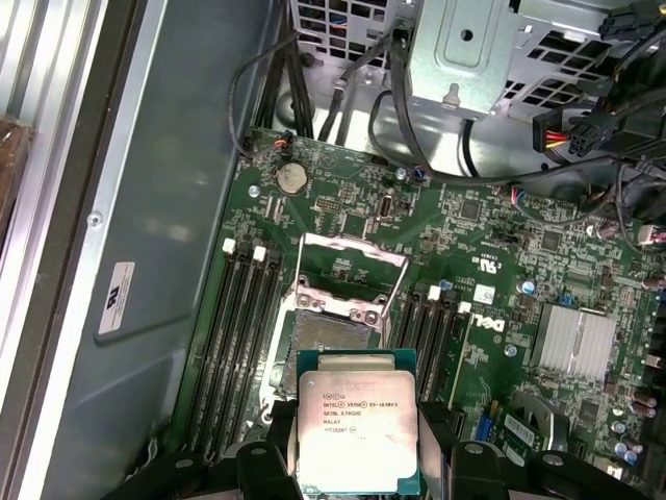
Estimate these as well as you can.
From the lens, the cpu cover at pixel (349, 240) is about 28.1 cm away.
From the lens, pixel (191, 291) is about 26.3 cm away.
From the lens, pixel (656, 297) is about 27.7 cm away.
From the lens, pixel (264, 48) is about 27.8 cm away.
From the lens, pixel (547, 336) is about 26.8 cm away.
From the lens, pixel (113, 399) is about 19.6 cm away.
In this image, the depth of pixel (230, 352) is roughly 27.8 cm.
